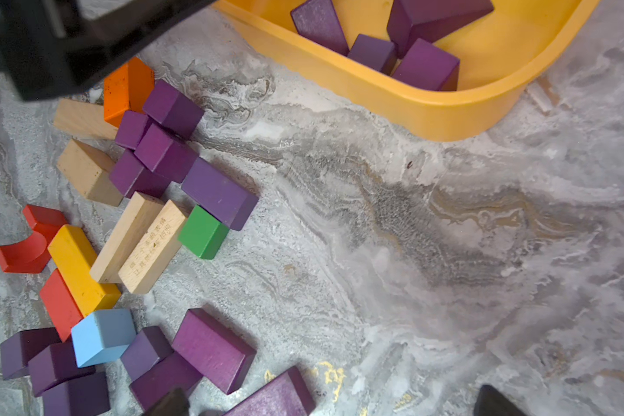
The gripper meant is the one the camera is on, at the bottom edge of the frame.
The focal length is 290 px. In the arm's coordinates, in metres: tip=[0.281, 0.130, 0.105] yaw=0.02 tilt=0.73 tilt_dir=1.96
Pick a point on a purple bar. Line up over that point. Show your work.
Purple bar: at (268, 412)
Going straight down, the gripper lands at: (374, 356)
Offset right in the picture ≈ -0.066 m
Offset up in the picture ≈ -0.034 m
Picture right, in the arm's axes = (cos(yaw), sin(yaw)) = (cos(0.02), sin(0.02)) = (1.000, 0.020)
Picture up, in the arm's axes = (-sin(yaw), cos(yaw)) = (-0.020, 1.000)
Move = offset right × picture right + offset up × picture up = -0.066 × (1.000, 0.020) + (-0.034) × (-0.020, 1.000) = (-0.065, -0.035) m
Goal = tip + move = (0.281, 0.130) + (-0.065, -0.035) = (0.216, 0.095) m
Distance to move = √((-0.065)² + (-0.035)²) = 0.074 m
Already lined up (within 0.02 m)? 0.074 ≥ 0.02, so no
